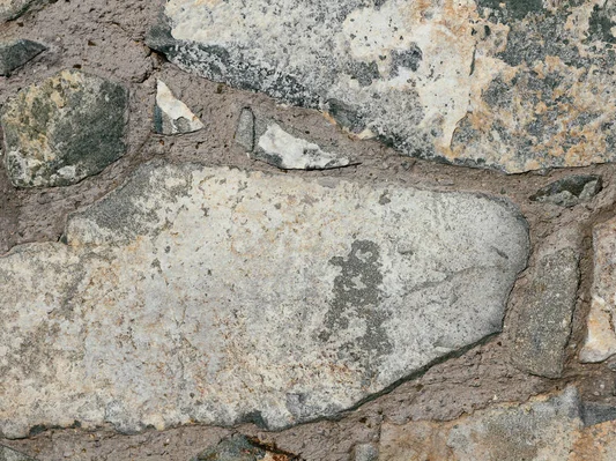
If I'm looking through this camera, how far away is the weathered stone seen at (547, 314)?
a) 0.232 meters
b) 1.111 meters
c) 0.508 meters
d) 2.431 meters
b
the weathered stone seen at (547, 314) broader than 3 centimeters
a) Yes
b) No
a
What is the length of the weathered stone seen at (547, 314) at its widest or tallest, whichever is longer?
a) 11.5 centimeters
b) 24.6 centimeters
a
